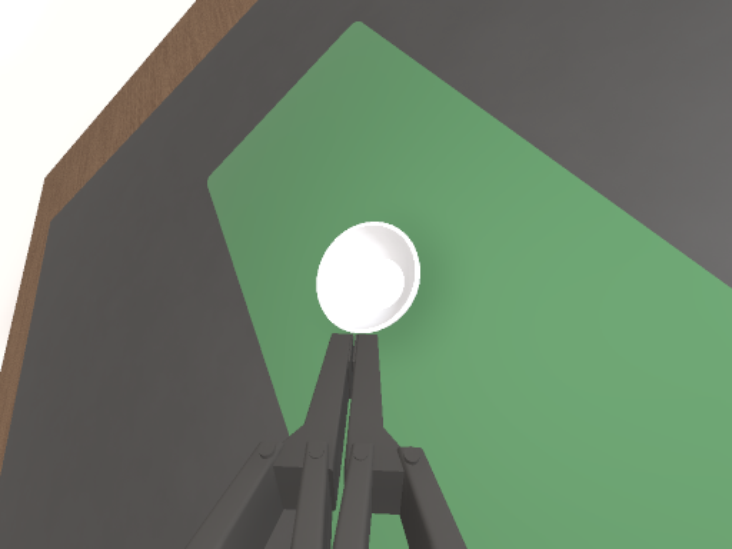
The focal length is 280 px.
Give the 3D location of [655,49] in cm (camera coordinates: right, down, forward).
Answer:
(20.0, -15.5, 19.0)

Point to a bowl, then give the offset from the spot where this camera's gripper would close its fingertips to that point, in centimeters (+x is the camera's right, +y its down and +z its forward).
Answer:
(368, 278), offset (0.8, -3.7, 9.7)

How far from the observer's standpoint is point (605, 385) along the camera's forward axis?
0.16m

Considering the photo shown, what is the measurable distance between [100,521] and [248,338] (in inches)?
11.53

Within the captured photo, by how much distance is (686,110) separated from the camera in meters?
0.17

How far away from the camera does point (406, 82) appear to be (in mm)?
282

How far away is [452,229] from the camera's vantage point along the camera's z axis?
0.22m

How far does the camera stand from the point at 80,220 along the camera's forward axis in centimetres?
61.1

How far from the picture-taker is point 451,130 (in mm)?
244

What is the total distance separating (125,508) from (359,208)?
0.43 metres

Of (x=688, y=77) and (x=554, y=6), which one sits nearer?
(x=688, y=77)

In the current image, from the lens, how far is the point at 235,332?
0.30 m

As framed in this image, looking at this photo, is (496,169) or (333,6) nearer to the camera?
(496,169)

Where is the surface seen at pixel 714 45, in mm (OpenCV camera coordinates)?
(222, -146, 176)

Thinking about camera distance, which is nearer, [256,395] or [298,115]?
[256,395]

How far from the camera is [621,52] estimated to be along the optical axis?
0.653 feet

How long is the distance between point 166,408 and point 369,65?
1.517 ft

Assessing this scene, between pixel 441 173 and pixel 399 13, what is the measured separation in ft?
0.75
